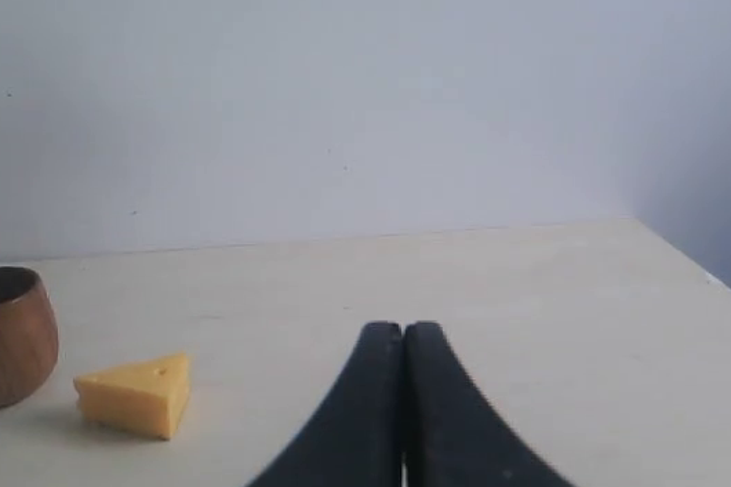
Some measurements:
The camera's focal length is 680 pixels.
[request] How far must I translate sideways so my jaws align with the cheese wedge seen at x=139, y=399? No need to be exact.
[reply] Maybe 0.16 meters left.
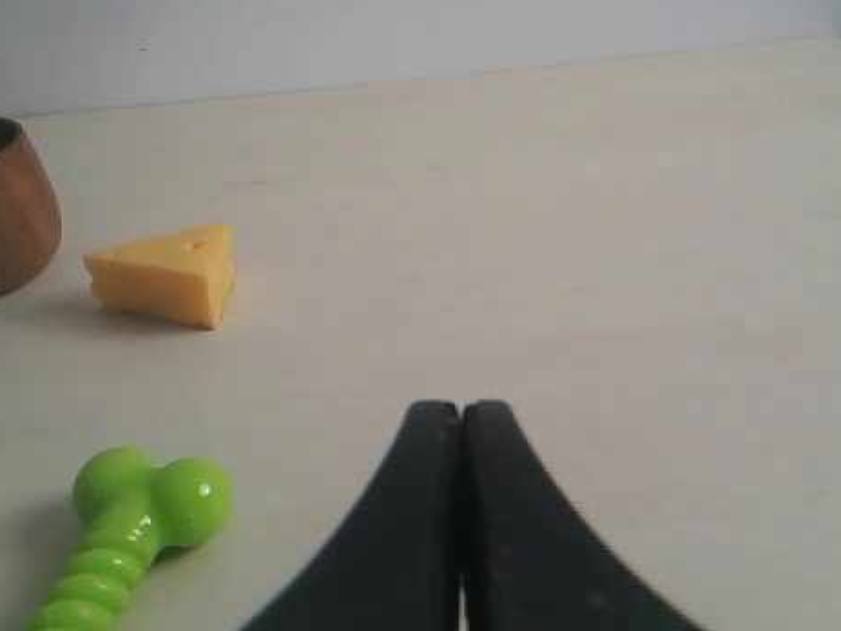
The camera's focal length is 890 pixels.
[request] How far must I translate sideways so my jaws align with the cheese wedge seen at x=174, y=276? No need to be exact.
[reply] Maybe 0.13 meters left.
